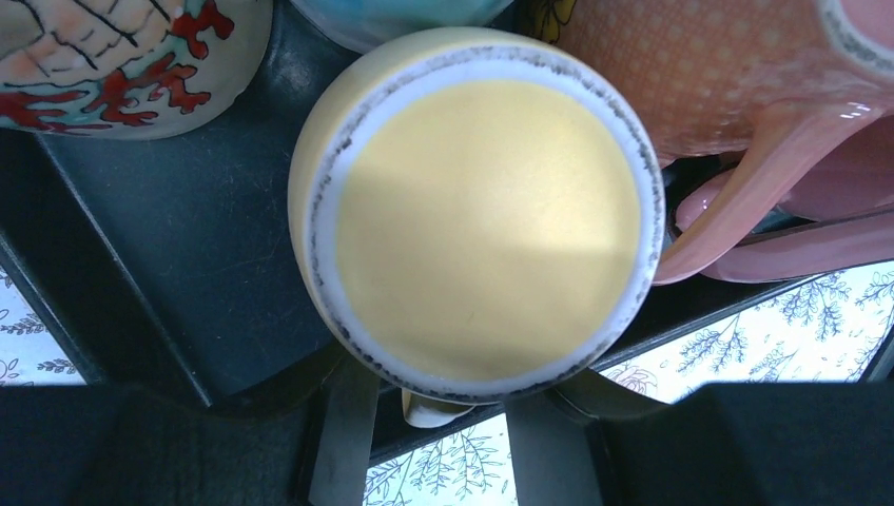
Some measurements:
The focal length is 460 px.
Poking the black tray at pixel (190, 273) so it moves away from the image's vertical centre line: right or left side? right
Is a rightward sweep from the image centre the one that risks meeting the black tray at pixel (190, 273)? no
